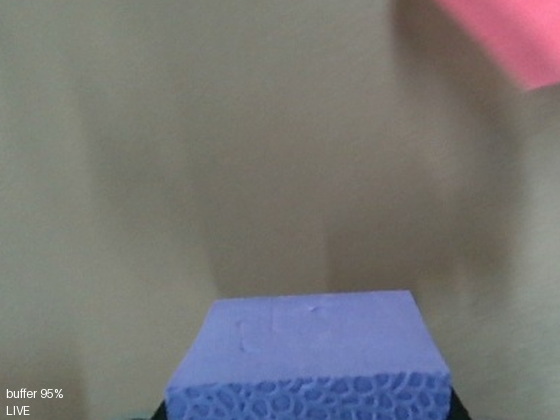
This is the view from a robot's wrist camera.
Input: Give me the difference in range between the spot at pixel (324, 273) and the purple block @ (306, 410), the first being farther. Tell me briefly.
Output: Something like 75 mm.
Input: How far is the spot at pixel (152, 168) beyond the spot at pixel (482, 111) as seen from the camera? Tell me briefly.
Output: The spot at pixel (152, 168) is farther by 35 mm.
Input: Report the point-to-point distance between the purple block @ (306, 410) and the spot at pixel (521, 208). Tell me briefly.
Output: About 98 mm apart.
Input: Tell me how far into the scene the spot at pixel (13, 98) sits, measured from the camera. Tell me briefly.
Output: Maybe 214 mm.
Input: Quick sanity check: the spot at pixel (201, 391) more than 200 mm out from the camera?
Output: no
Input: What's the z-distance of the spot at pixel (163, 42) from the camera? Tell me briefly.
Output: About 194 mm from the camera.
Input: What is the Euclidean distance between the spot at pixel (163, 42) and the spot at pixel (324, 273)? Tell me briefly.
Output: Straight line: 95 mm.
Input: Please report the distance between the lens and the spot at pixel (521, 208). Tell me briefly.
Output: Maybe 170 mm.
